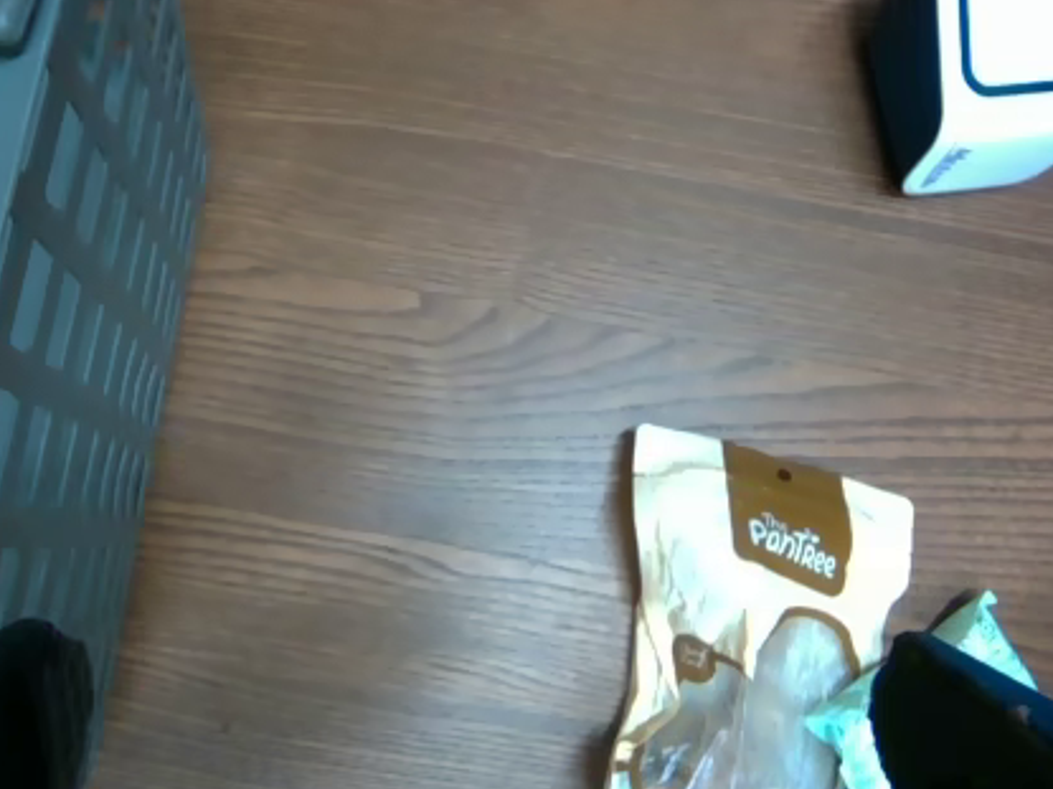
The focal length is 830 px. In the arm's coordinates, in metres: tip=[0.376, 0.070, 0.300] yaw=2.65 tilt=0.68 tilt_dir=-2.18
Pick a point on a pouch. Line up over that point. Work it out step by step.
Pouch: at (775, 592)
Going straight down, the gripper lands at: (404, 588)
Error right in the picture ~ 0.163 m
Error up in the picture ~ 0.001 m
Picture right, in the arm's axes = (cos(yaw), sin(yaw)) = (cos(2.65), sin(2.65)) = (-0.882, 0.472)
Picture up, in the arm's axes = (-sin(yaw), cos(yaw)) = (-0.472, -0.882)
Move = error right * picture right + error up * picture up = 0.163 * (-0.882, 0.472) + 0.001 * (-0.472, -0.882) = (-0.144, 0.076) m
Target = tip + move = (0.376, 0.070) + (-0.144, 0.076) = (0.232, 0.146) m
Length of the move = sqrt((-0.144)**2 + 0.076**2) = 0.163 m
Lined up to begin with (within 0.02 m)? 0.163 >= 0.02, so no
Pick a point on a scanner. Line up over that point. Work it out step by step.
Scanner: at (1003, 46)
Going straight down, the gripper lands at: (404, 588)
Error right in the picture ~ 0.279 m
Error up in the picture ~ 0.259 m
Picture right, in the arm's axes = (cos(yaw), sin(yaw)) = (cos(2.65), sin(2.65)) = (-0.882, 0.472)
Picture up, in the arm's axes = (-sin(yaw), cos(yaw)) = (-0.472, -0.882)
Move = error right * picture right + error up * picture up = 0.279 * (-0.882, 0.472) + 0.259 * (-0.472, -0.882) = (-0.368, -0.097) m
Target = tip + move = (0.376, 0.070) + (-0.368, -0.097) = (0.008, -0.027) m
Length of the move = sqrt((-0.368)**2 + (-0.097)**2) = 0.381 m
Lined up to begin with (within 0.02 m)? 0.381 >= 0.02, so no
